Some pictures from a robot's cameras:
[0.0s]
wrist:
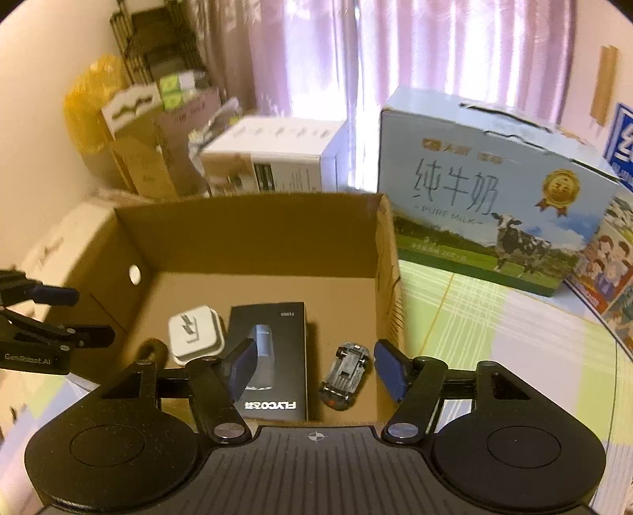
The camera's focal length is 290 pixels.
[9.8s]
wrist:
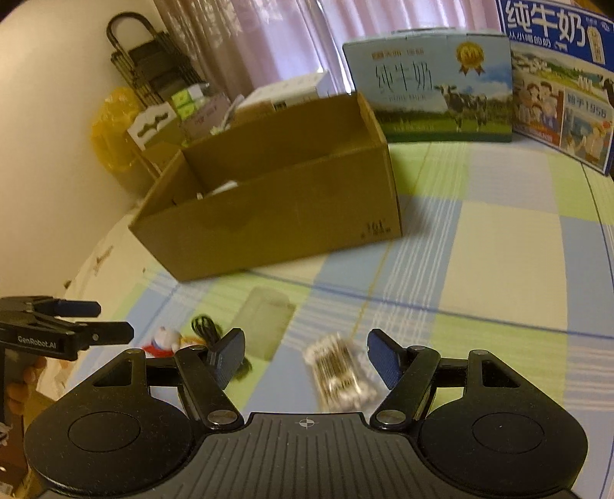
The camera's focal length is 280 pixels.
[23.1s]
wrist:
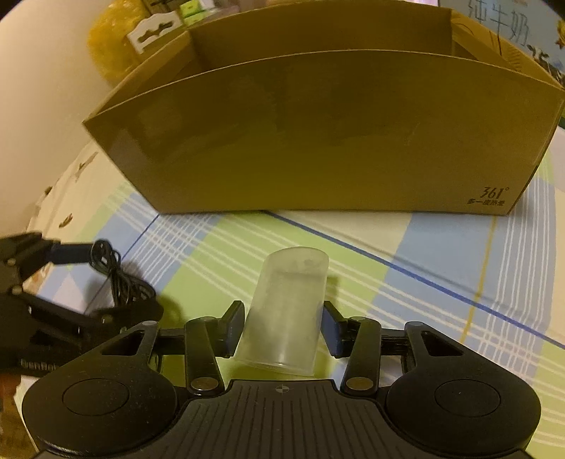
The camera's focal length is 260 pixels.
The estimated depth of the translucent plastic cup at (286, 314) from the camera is 12.2 cm.
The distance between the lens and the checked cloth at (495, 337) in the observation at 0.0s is 29.1 cm.
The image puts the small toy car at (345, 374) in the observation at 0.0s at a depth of 26.5 cm.
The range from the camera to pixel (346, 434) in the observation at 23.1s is 4.2 cm.
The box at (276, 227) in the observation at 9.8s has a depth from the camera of 31.5 cm.
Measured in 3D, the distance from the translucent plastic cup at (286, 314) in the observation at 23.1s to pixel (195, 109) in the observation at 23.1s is 12.0 cm.
